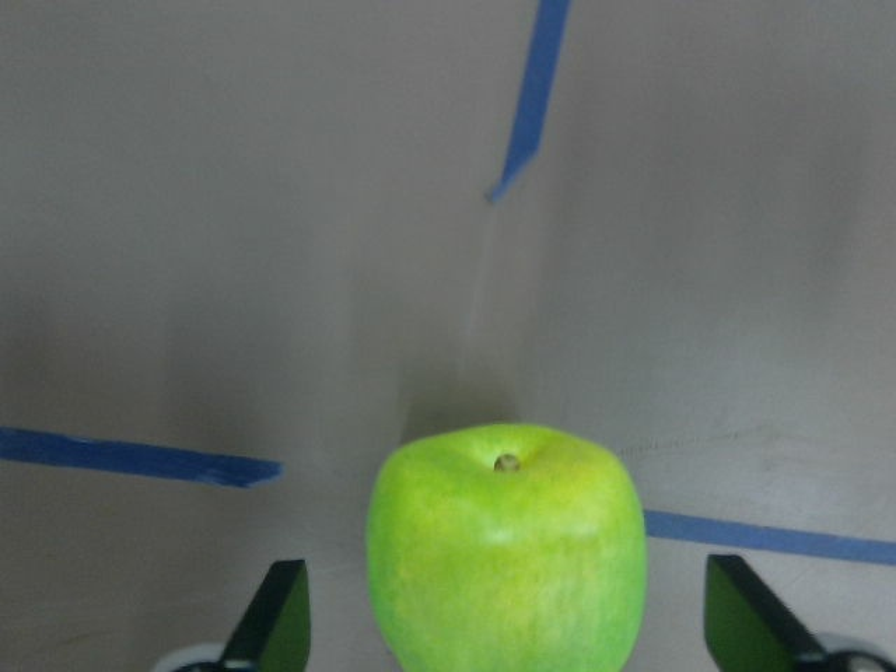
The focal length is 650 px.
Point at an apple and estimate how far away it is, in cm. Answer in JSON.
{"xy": [508, 545], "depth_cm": 16.0}
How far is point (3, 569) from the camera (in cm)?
19.9
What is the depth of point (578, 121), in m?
0.211
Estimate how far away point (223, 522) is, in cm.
21.0
